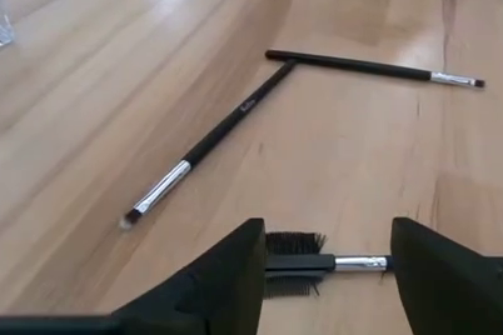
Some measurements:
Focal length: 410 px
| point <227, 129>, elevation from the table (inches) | 0.0 |
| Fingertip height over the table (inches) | 2.0 |
